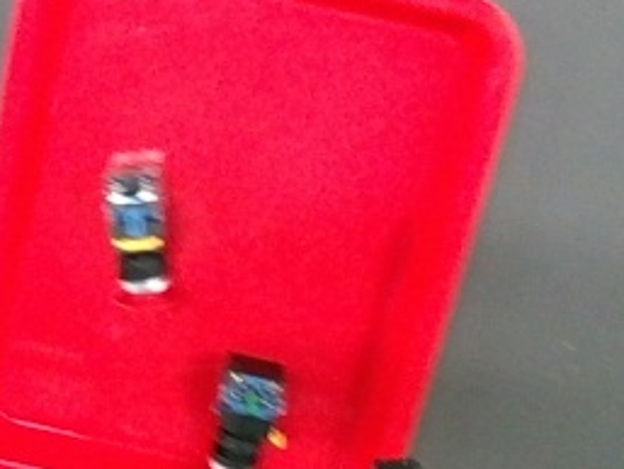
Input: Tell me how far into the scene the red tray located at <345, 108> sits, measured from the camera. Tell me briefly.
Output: Approximately 536 mm.
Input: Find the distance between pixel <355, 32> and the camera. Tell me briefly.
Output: Depth: 524 mm.
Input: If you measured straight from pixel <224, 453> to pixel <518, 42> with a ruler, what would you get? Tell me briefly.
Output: It's about 289 mm.
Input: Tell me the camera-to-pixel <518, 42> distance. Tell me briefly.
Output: Pixel <518, 42> sits about 536 mm away.
